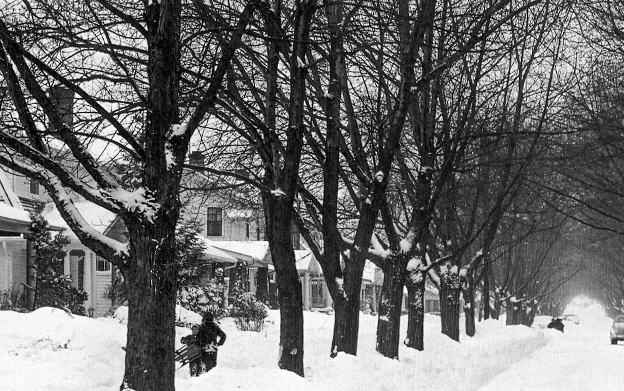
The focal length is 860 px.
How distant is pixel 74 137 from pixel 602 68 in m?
14.5

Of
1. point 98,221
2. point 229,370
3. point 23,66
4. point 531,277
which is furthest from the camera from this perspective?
point 531,277

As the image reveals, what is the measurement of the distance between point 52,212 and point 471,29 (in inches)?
894

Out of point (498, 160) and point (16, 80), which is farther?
point (498, 160)

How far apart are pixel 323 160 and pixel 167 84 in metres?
7.79

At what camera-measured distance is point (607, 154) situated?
80.2 ft

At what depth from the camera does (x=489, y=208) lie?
114 feet

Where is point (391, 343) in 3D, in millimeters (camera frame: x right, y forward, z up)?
(1556, 16624, -2894)

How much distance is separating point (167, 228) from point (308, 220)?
48.3 ft

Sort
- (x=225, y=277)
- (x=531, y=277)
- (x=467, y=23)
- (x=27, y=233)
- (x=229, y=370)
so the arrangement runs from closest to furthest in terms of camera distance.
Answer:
(x=229, y=370)
(x=467, y=23)
(x=27, y=233)
(x=225, y=277)
(x=531, y=277)

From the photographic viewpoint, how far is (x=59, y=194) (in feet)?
28.3

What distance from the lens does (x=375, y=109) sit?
19.6 meters

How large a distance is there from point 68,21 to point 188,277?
15.1 meters

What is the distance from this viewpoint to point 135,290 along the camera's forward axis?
871 centimetres

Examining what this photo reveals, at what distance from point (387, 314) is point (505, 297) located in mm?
39988

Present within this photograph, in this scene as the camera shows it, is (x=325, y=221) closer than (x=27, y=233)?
Yes

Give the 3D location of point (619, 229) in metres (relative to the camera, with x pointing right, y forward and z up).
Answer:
(14.49, 39.76, -1.62)

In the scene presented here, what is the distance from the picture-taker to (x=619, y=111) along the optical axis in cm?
1925

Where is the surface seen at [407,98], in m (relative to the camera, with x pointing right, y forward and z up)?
(1.70, 15.20, 1.72)

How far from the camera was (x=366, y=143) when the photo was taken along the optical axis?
19.3 metres

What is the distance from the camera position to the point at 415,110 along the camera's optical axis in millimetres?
19159

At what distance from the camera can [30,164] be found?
9.06 meters

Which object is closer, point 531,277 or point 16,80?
point 16,80
